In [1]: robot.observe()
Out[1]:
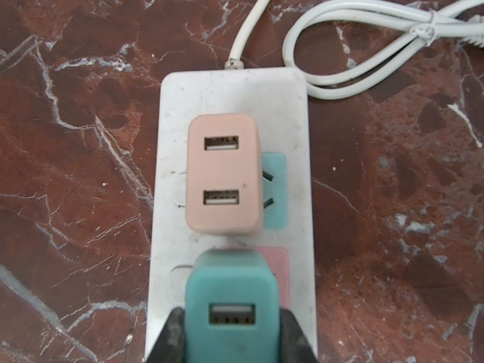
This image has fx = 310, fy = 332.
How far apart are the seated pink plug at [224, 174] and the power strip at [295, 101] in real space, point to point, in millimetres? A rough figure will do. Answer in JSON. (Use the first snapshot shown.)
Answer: {"result_mm": 68}
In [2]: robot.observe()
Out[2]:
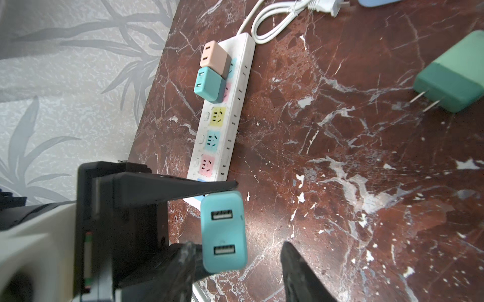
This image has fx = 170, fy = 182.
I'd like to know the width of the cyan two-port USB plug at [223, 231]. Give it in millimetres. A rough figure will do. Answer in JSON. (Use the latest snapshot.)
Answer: {"result_mm": 25}
